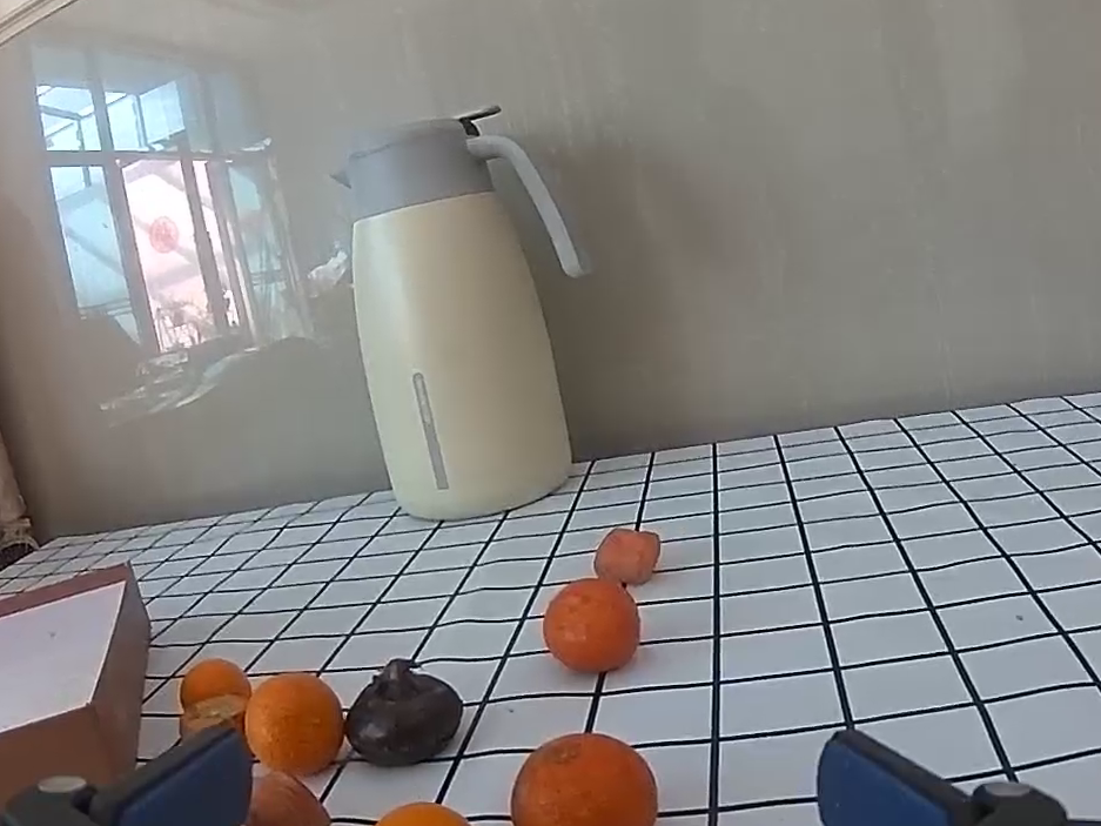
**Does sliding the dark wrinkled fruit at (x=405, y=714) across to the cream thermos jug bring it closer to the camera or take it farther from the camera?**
farther

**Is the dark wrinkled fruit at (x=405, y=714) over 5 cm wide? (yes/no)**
no

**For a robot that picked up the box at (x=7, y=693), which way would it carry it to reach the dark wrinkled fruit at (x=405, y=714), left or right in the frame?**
right

